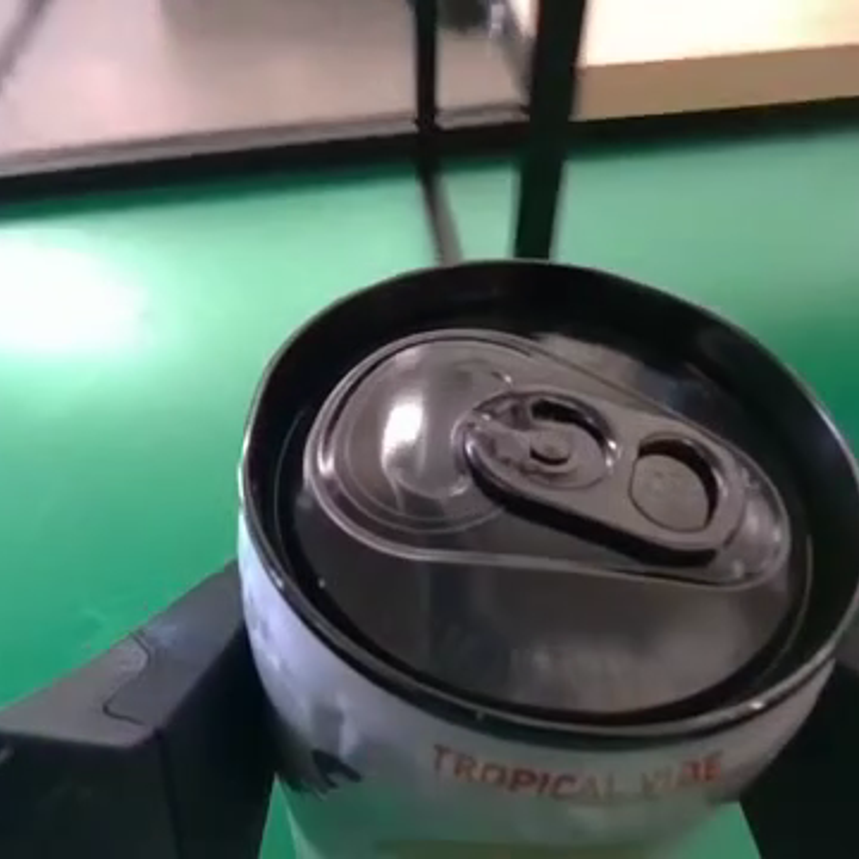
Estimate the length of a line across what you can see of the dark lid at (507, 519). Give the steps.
Physical size ≈ 5.0 cm
Edges: (307, 444), (787, 626)
Apparent size = √((787 − 307)² + (626 − 444)²) = 513 px
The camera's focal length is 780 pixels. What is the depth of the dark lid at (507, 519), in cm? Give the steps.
Depth = focal length × physical size / apparent size = 780 × 5.0 / 513 = 7.6 cm
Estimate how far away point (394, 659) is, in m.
0.07
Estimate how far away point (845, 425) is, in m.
0.28
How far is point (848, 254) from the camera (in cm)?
34.4
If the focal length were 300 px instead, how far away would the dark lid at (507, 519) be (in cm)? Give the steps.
Depth = focal length × physical size / apparent size = 300 × 5.0 / 513 = 2.9 cm
